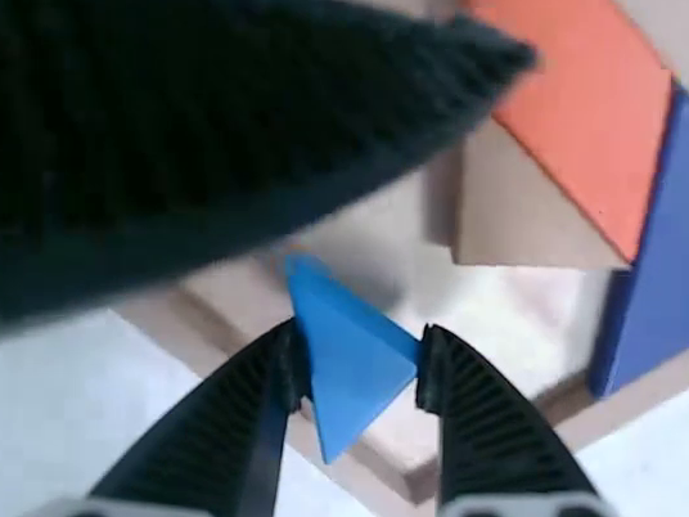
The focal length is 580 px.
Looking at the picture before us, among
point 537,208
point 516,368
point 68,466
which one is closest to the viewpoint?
point 537,208

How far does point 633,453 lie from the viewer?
147 mm

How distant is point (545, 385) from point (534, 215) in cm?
4.7

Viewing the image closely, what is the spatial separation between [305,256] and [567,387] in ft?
0.226

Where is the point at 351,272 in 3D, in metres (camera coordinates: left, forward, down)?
(-0.002, 0.125, 0.003)

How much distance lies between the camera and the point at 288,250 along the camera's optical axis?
0.406 ft

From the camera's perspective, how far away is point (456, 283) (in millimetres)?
125

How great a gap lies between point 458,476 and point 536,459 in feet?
0.039

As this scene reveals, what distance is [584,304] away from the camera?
12.5 cm

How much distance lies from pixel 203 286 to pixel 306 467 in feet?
0.193

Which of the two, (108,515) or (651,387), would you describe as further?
(651,387)

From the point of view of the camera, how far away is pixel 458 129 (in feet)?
0.180

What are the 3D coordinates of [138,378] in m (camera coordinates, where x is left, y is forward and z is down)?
(0.050, 0.143, 0.029)

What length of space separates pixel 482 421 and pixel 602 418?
54 mm

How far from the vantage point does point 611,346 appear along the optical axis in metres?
0.123

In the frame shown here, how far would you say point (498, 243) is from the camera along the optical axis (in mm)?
113

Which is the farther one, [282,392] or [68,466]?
[68,466]

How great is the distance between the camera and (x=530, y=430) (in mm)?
90

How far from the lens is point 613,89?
97 millimetres

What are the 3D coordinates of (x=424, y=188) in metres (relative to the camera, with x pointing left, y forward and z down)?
(-0.016, 0.115, -0.014)

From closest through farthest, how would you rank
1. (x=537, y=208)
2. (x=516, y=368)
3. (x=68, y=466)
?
1. (x=537, y=208)
2. (x=516, y=368)
3. (x=68, y=466)

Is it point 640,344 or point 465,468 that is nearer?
point 465,468

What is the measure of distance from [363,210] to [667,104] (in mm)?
58
